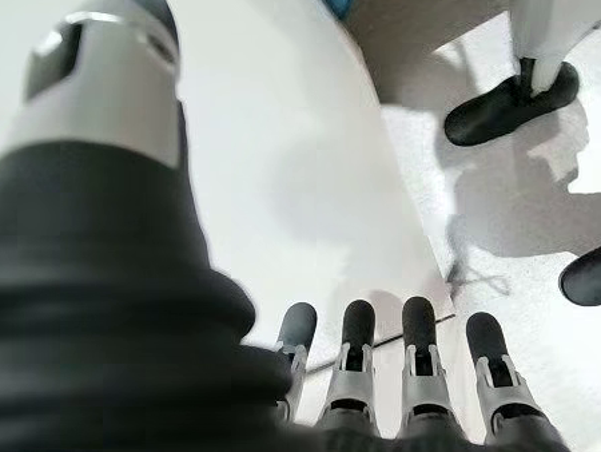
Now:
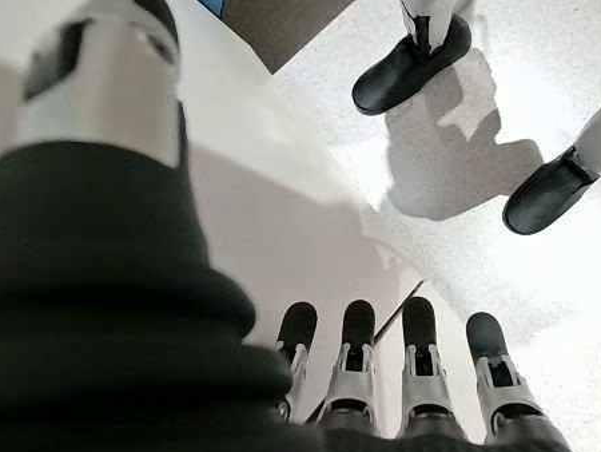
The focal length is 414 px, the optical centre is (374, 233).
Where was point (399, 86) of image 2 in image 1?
[493, 123]
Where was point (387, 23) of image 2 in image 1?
[498, 58]
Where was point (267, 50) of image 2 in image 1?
[379, 60]
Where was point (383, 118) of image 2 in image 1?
[468, 152]
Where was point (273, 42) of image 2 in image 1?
[385, 53]
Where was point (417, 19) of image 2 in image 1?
[523, 60]
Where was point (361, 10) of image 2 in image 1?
[475, 40]
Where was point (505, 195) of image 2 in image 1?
[568, 257]
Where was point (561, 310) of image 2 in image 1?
[594, 397]
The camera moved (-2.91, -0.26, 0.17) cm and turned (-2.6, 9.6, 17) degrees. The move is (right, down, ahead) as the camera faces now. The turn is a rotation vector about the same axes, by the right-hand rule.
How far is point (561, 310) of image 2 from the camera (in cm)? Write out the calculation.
Same point in image 1: (594, 397)
Lens distortion: too large to triangulate
Estimated depth ≈ 55.4 cm
